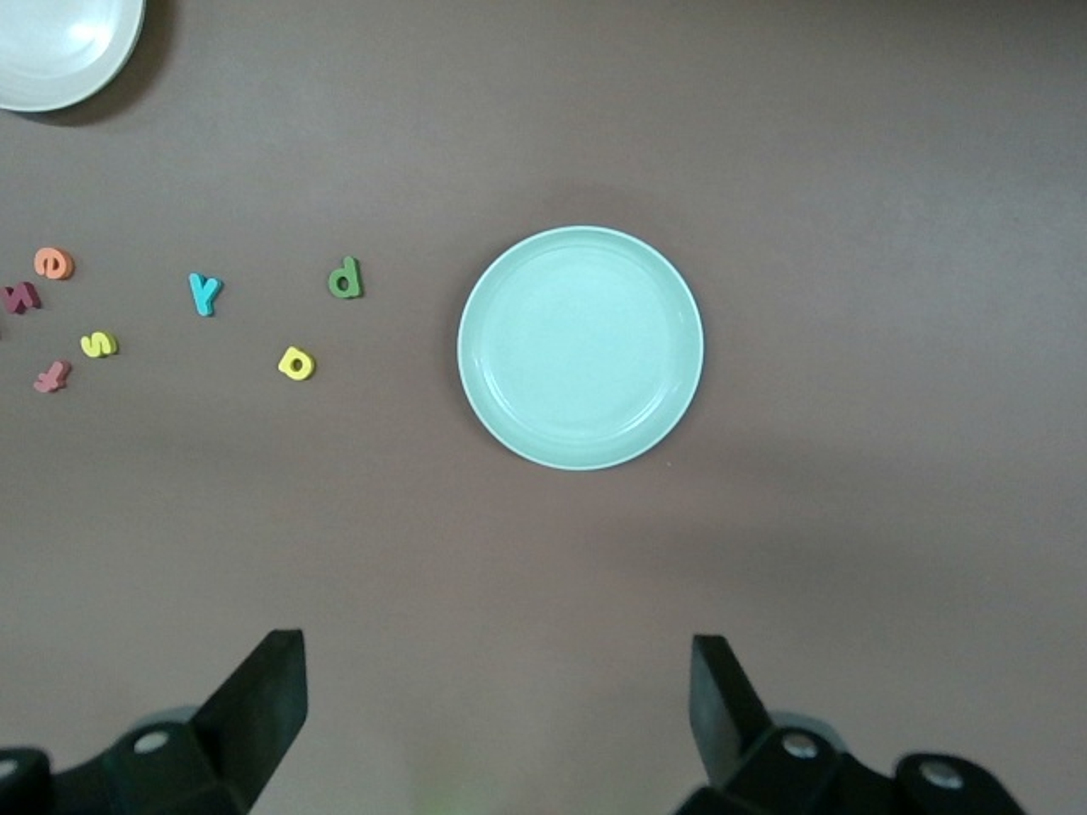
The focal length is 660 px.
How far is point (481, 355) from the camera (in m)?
0.548
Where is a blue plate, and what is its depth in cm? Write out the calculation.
Position in the image: (580, 343)
Edge pixels: (459, 348), (702, 348)
Apparent size = 702 − 459 = 243 px
Physical size ≈ 19.7 cm
Depth = focal length × physical size / apparent size = 660 × 19.7 / 243 = 53.5 cm
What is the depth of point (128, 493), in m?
0.592
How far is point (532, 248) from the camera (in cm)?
52.4
